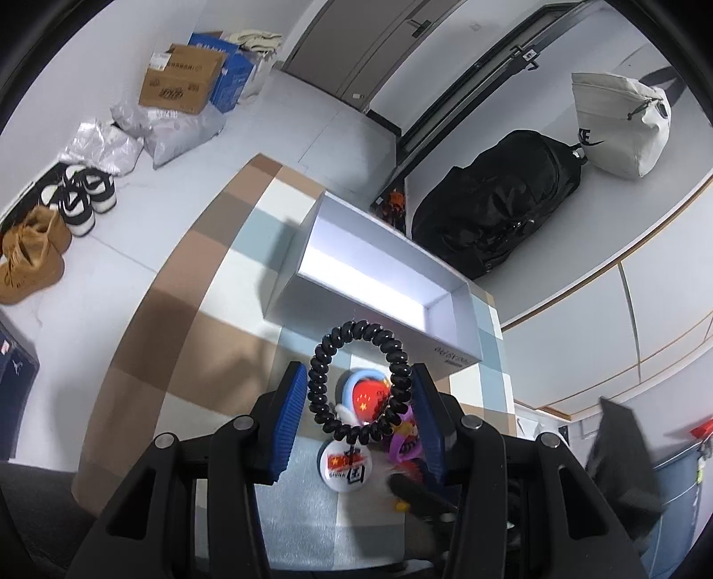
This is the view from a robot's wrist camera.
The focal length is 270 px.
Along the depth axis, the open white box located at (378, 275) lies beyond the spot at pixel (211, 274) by 95 mm.
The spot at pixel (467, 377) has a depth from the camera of 297 mm.
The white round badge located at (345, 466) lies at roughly 167 mm from the camera.
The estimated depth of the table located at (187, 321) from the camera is 157 mm.
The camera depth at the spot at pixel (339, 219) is 229 mm.
